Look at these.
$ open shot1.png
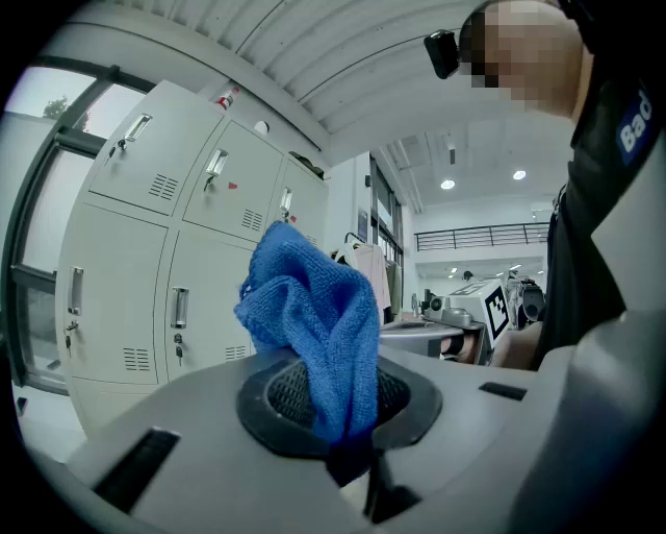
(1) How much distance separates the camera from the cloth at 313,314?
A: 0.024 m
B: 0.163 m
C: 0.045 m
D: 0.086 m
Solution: D: 0.086 m
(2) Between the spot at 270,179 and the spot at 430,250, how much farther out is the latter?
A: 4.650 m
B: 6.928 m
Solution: A: 4.650 m
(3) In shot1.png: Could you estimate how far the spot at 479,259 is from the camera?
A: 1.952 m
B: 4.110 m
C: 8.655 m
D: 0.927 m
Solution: B: 4.110 m
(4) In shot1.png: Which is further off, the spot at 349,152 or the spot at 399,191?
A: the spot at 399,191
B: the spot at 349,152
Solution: A: the spot at 399,191
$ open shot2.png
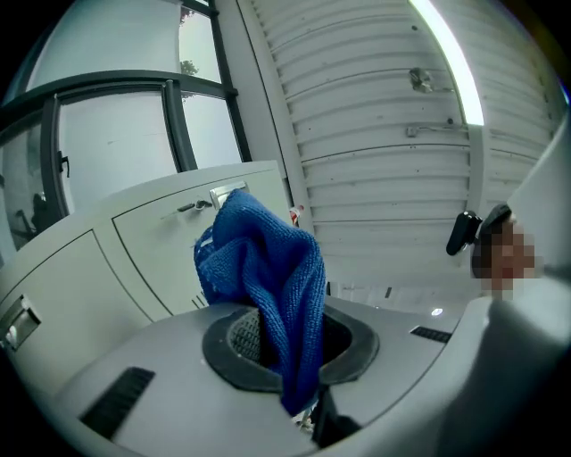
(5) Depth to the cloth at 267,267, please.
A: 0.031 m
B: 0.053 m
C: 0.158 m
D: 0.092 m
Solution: D: 0.092 m
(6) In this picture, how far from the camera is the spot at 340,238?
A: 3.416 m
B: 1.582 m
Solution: B: 1.582 m
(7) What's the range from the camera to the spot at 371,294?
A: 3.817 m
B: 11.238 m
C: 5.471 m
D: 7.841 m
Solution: A: 3.817 m
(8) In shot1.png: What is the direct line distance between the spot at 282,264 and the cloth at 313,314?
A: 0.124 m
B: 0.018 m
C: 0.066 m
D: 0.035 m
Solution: D: 0.035 m
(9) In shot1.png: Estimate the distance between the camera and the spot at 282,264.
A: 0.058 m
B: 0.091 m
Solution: B: 0.091 m
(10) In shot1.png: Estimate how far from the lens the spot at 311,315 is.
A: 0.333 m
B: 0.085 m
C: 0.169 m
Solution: B: 0.085 m
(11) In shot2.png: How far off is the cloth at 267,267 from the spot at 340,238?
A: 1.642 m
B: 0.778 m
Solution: A: 1.642 m
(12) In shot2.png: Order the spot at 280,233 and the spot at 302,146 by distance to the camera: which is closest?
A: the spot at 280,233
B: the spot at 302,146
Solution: A: the spot at 280,233
